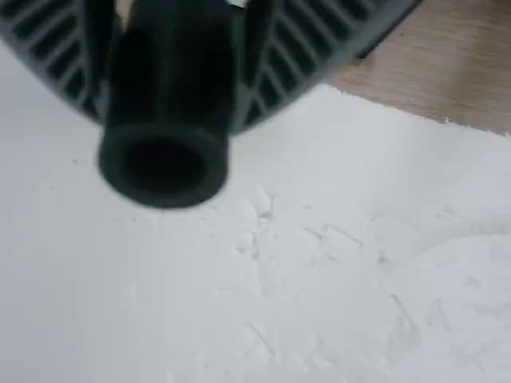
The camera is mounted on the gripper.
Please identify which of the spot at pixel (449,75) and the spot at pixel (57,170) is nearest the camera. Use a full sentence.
The spot at pixel (449,75) and the spot at pixel (57,170) differ in depth, and the closer of them is the spot at pixel (449,75).
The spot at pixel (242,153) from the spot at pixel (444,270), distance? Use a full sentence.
The distance from the spot at pixel (242,153) to the spot at pixel (444,270) is 15.5 cm.
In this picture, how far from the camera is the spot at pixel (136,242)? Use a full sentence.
Along the camera's viewing axis, the spot at pixel (136,242) is 25.0 cm out.
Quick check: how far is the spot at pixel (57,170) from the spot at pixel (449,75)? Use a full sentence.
distance from the spot at pixel (57,170) to the spot at pixel (449,75) is roughly 24.6 cm
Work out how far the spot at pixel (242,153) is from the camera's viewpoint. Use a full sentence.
Measured from the camera, the spot at pixel (242,153) is 22.7 cm away.
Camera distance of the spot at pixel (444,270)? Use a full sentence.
The depth at the spot at pixel (444,270) is 24.1 cm.
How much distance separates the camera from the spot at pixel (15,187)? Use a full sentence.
Relative to the camera, the spot at pixel (15,187) sits at a depth of 24.2 cm.
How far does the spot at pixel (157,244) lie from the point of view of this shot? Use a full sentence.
The distance from the camera to the spot at pixel (157,244) is 25.0 cm.
